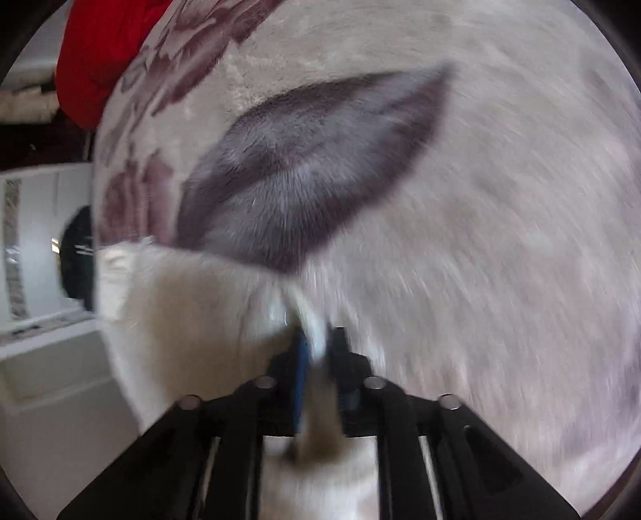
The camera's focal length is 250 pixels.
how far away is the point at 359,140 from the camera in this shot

Approximately 109 mm

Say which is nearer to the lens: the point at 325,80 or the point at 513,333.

The point at 513,333

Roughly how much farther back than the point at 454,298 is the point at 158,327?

Approximately 38 mm

